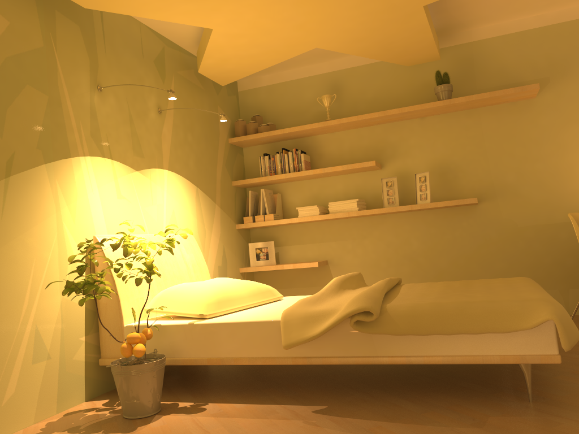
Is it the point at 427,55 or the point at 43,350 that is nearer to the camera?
the point at 43,350

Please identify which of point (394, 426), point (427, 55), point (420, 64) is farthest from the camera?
point (420, 64)

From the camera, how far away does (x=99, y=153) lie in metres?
3.00

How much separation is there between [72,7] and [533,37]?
3421 millimetres

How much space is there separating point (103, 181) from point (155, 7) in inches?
41.4

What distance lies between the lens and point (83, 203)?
283cm

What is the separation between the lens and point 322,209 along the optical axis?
4424 millimetres

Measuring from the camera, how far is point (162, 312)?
9.14 ft

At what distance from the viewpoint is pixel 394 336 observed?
2.21 meters

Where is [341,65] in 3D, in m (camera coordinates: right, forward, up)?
(0.47, 4.59, 1.39)

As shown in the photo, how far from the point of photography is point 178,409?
2.40 meters

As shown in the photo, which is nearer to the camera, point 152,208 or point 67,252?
point 67,252

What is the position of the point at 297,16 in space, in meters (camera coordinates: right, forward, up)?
(0.05, 3.13, 1.25)

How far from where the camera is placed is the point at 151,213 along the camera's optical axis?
3.41 m

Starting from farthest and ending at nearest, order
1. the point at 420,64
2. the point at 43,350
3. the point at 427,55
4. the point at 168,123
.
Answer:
the point at 420,64, the point at 427,55, the point at 168,123, the point at 43,350

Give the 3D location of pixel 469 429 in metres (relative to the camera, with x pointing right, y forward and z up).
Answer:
(0.66, 1.84, -0.78)

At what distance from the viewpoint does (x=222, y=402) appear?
2.45 m

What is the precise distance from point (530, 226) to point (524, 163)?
0.51m

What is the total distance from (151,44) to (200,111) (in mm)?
721

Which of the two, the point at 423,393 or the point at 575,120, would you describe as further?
the point at 575,120

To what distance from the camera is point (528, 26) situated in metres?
4.05

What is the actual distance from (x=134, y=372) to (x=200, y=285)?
747 mm

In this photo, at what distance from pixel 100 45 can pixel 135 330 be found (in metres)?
1.76
